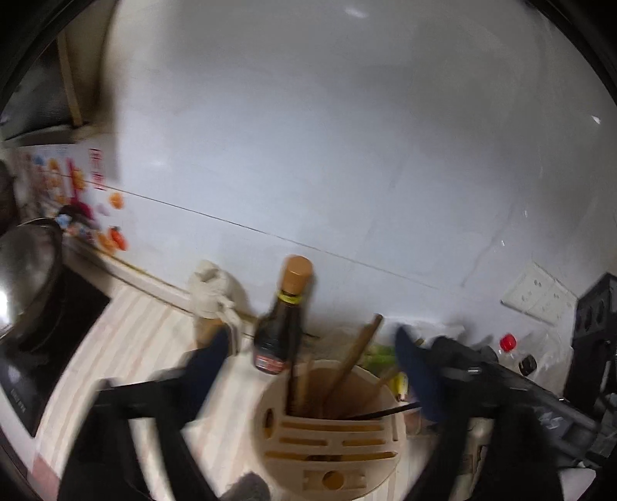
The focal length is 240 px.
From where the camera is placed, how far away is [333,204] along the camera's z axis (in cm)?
24.8

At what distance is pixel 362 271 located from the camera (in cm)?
29.6

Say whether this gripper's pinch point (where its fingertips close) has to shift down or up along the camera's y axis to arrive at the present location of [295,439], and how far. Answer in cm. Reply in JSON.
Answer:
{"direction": "down", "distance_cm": 10.9}

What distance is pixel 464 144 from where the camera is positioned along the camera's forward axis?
0.577 feet

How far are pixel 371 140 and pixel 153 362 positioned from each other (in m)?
0.46

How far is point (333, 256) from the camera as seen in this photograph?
29.0 cm

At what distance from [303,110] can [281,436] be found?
0.937ft

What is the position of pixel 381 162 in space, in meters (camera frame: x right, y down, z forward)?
(0.069, -0.097, 0.209)

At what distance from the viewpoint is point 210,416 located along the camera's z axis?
285 mm

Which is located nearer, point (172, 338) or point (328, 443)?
point (328, 443)

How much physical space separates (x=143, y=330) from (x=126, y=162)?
0.983ft

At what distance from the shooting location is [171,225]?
30.7cm

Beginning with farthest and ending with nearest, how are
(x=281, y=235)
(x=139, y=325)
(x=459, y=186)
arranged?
(x=139, y=325), (x=281, y=235), (x=459, y=186)

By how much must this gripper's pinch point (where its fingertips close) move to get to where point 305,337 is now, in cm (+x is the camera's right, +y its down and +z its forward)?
(-1.0, 10.2, 27.5)

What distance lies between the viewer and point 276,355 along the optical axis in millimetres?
318

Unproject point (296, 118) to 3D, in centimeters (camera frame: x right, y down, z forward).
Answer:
(-1.4, -13.7, 19.7)

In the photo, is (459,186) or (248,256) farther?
(248,256)

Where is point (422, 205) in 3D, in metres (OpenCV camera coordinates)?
(0.119, -0.059, 0.228)

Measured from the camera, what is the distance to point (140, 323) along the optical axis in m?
0.36

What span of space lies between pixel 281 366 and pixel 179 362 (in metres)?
0.18

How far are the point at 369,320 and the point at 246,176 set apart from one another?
0.882 ft

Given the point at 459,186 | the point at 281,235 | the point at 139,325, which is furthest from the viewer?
the point at 139,325

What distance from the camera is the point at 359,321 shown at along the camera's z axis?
35.6 cm

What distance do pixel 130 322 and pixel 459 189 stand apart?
1.854 feet

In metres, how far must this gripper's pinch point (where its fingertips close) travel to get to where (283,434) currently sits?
0.11

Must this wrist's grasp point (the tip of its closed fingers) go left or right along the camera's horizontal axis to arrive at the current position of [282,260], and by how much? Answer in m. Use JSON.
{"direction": "left", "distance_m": 0.037}
